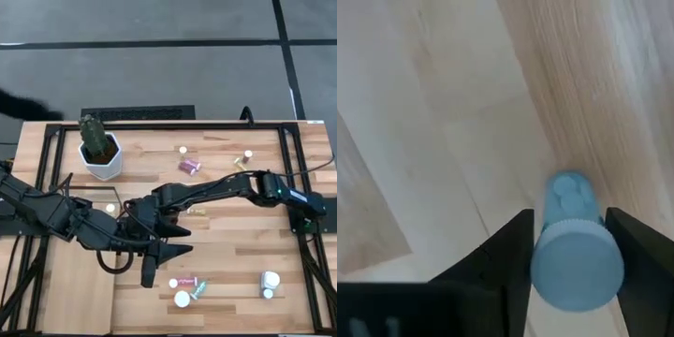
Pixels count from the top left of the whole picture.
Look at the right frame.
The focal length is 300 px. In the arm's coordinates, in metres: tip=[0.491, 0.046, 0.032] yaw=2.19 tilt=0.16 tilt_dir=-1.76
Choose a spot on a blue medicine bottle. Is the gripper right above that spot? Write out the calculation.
Blue medicine bottle: pixel (567, 202)
Where the gripper would land: (568, 222)
Offset right in the picture ≈ -0.001 m
Offset up in the picture ≈ 0.008 m
Picture right, in the arm's axes = (cos(yaw), sin(yaw)) = (cos(2.19), sin(2.19)) = (-0.580, 0.814)
Picture up, in the arm's axes = (-sin(yaw), cos(yaw)) = (-0.814, -0.580)
Move = offset right · picture right + offset up · picture up = -0.001 · (-0.580, 0.814) + 0.008 · (-0.814, -0.580) = (-0.006, -0.005) m
Goal = tip + move = (0.491, 0.046) + (-0.006, -0.005) = (0.485, 0.041) m
Length of the move = √((-0.006)² + (-0.005)²) = 0.008 m
Lined up (within 0.02 m)? 0.008 < 0.02, so yes
